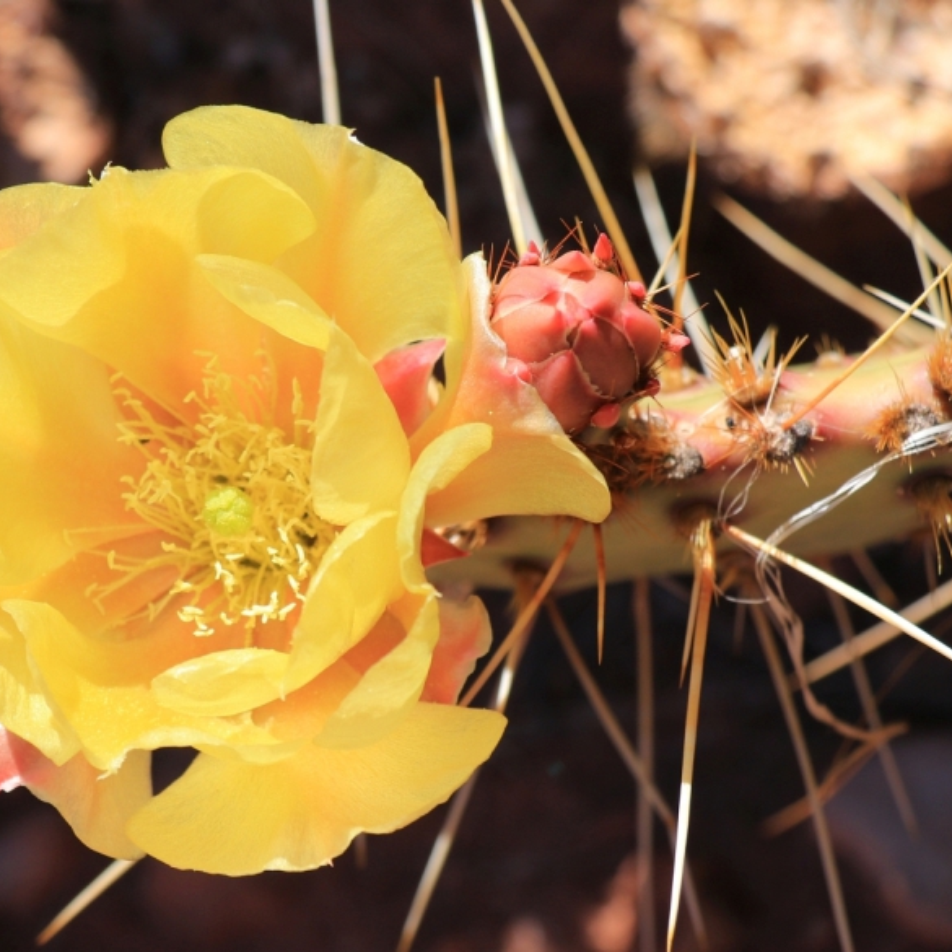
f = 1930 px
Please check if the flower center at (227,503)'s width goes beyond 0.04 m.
no
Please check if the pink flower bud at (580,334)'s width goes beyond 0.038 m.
no
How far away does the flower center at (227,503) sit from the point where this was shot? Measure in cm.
That's 19.6 cm.
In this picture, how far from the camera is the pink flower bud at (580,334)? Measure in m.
Depth: 0.169 m.
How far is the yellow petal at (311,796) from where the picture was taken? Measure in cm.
I'd estimate 17.2 cm.
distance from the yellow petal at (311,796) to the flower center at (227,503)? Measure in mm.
Roughly 36 mm.
